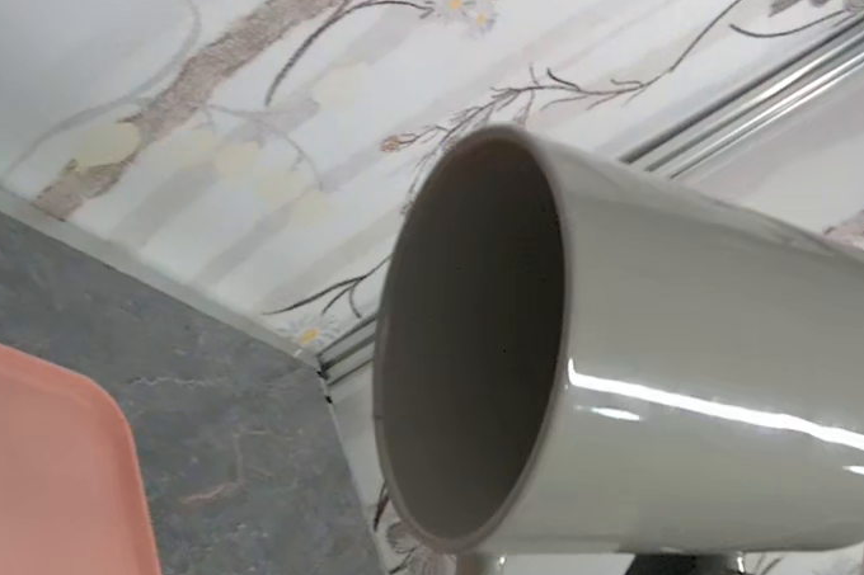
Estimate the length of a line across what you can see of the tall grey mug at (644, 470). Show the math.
Physical size ~ 11.7 cm
Endpoints: (373, 372), (849, 544)
Size in the image = sqrt((849 - 373)**2 + (544 - 372)**2) = 506 px
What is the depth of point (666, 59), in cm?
80.3
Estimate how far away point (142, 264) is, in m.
0.703
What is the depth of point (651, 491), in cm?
16.7
